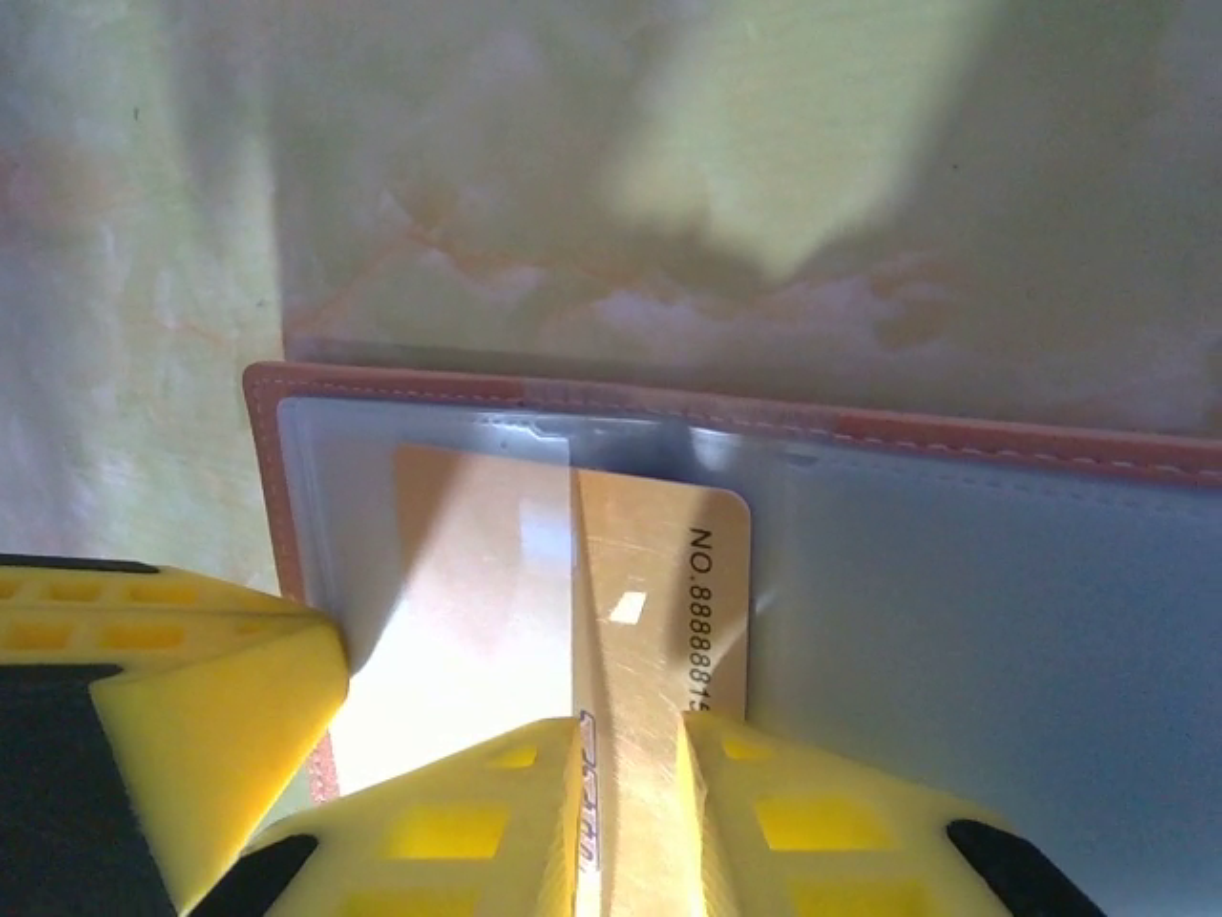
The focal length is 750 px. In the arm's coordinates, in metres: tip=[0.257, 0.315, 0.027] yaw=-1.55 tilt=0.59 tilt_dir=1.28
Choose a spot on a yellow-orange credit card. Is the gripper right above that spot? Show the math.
Yellow-orange credit card: at (659, 554)
Where the gripper would land: (671, 708)
Gap right in the image ≈ -0.002 m
Gap up in the image ≈ 0.022 m
Image right, in the arm's axes = (cos(yaw), sin(yaw)) = (cos(-1.55), sin(-1.55)) = (0.021, -1.000)
Image up, in the arm's axes = (-sin(yaw), cos(yaw)) = (1.000, 0.021)
Move = gap right · image right + gap up · image up = -0.002 · (0.021, -1.000) + 0.022 · (1.000, 0.021) = (0.022, 0.002) m
Goal = tip + move = (0.257, 0.315) + (0.022, 0.002) = (0.279, 0.317) m
Distance to move = √(0.022² + 0.002²) = 0.022 m
Lined up (within 0.02 m)? 0.022 ≥ 0.02, so no
